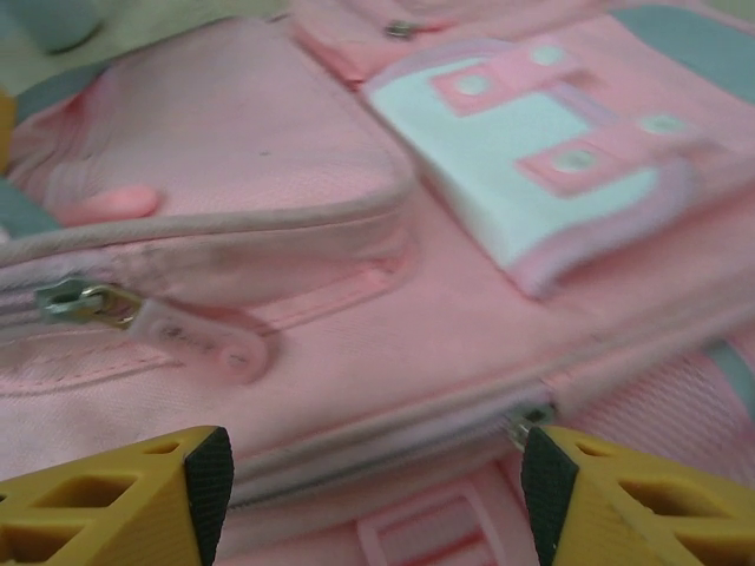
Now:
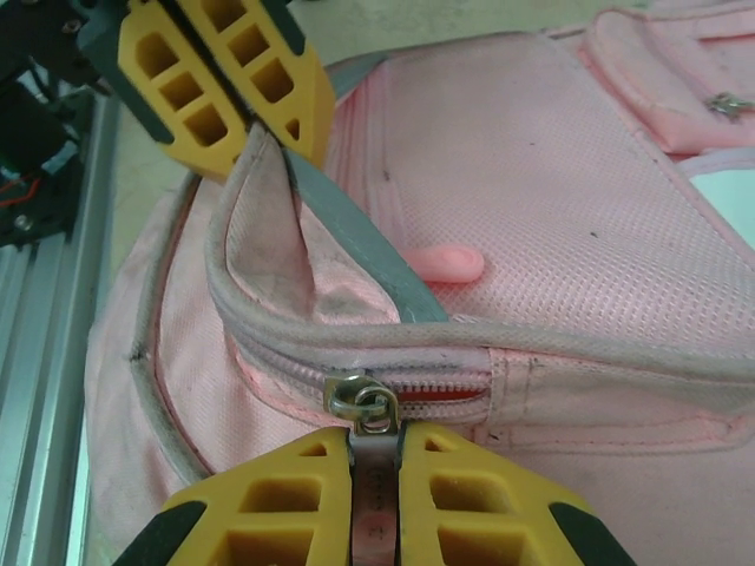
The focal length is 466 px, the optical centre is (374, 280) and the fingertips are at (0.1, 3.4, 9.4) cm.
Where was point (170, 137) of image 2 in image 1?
out of view
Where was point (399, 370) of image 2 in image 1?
[16, 292]
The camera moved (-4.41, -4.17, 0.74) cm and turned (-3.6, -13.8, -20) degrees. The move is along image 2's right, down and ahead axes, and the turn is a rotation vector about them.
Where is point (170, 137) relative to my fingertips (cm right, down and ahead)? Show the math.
Same point in image 1: out of view, so can't triangulate
Depth ≈ 13.8 cm
Right of the camera = (x - centre x) * depth / focal length = (170 - 374) * 13.8 / 466 = -6.0 cm
Down from the camera = (y - centre y) * depth / focal length = (137 - 280) * 13.8 / 466 = -4.2 cm
Offset = (right, down, depth) - fingertips = (-6.0, -4.2, 13.8) - (0.1, 3.4, 9.4) = (-6.1, -7.6, 4.4) cm
Is that point where the fingertips would close? no
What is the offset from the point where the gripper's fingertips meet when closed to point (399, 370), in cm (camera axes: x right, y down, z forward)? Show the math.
Same point in image 1: (16, 292)
Lens distortion: small
Without the rotation = (16, 292) rotated by (3.6, 13.8, 20) degrees = (185, 174)
Parallax in x = 185 - 399 = -214 px
Pixels from centre = 185 - 374 = -189 px
Depth = (focal length * move right - pixels from centre * move ahead) / parallax = (466 * (-4.41) - (-189) * 0.74) / (-214) = (-2055.06 - (-139.86)) / (-214) = -1915.2 / (-214) = 8.9 cm
Right of the camera = (x - centre x) * depth / focal length = (399 - 374) * 8.9 / 466 = 0.5 cm
Down from the camera = (y - centre y) * depth / focal length = (370 - 280) * 8.9 / 466 = 1.7 cm
Offset = (right, down, depth) - fingertips = (0.5, 1.7, 8.9) - (0.1, 3.4, 9.4) = (0.4, -1.7, -0.5) cm
Is that point where the fingertips would close? maybe
